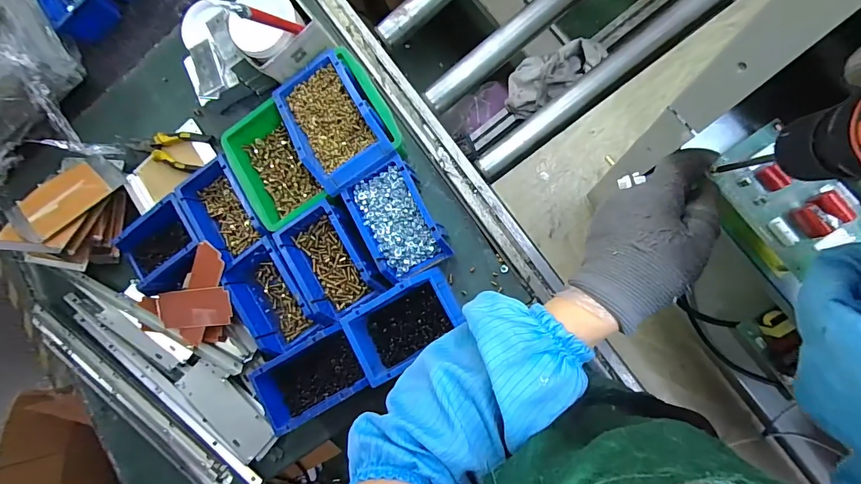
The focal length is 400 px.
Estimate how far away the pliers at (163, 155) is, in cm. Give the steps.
Edge pixels: (128, 146), (215, 140)
Real size parallel to the image plane ≈ 15.1 cm
Size in the image = √((215 − 128)² + (146 − 140)²) = 87 px
Depth = focal length × real size / size in the image = 400 × 15.1 / 87 = 69.4 cm
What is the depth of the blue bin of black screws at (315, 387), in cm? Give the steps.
Edge pixels: (262, 405), (354, 352)
Real size parallel to the image plane ≈ 15.9 cm
Size in the image = √((354 − 262)² + (405 − 352)²) = 106 px
Depth = focal length × real size / size in the image = 400 × 15.9 / 106 = 60.0 cm
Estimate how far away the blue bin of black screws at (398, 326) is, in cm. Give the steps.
Edge pixels: (355, 355), (455, 297)
Real size parallel to the image plane ≈ 16.6 cm
Size in the image = √((455 − 355)² + (355 − 297)²) = 116 px
Depth = focal length × real size / size in the image = 400 × 16.6 / 116 = 57.2 cm
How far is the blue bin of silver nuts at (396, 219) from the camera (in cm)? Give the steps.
Edge pixels: (370, 173), (424, 270)
Real size parallel to the image plane ≈ 16.3 cm
Size in the image = √((424 − 370)² + (270 − 173)²) = 111 px
Depth = focal length × real size / size in the image = 400 × 16.3 / 111 = 58.7 cm
